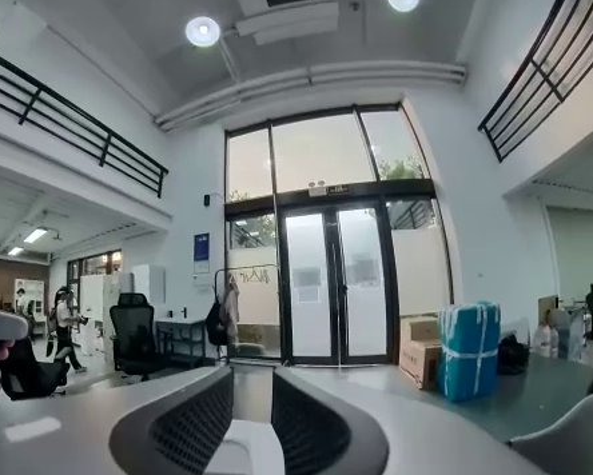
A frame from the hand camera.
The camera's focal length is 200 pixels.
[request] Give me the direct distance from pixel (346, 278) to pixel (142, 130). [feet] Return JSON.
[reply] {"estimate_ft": 13.8}
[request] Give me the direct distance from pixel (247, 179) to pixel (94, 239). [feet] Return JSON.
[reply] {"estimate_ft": 12.8}
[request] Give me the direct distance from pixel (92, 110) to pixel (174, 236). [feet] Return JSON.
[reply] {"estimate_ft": 7.9}
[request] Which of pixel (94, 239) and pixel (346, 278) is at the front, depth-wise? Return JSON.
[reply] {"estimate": "pixel (346, 278)"}
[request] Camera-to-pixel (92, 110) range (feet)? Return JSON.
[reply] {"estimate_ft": 5.9}
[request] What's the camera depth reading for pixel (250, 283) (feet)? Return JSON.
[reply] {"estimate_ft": 9.6}
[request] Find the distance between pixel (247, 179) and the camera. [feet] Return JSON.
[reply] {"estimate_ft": 11.2}
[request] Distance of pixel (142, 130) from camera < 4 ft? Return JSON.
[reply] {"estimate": false}
